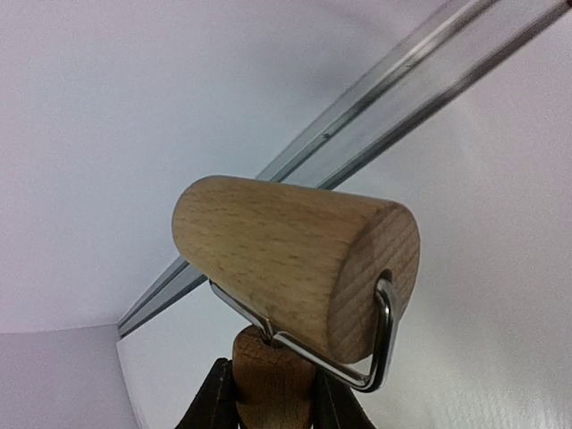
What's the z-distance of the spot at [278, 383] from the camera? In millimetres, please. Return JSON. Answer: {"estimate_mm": 66}
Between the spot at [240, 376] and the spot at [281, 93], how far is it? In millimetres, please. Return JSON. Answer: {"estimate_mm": 142}
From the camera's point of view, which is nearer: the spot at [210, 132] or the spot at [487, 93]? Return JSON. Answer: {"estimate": "spot at [487, 93]"}
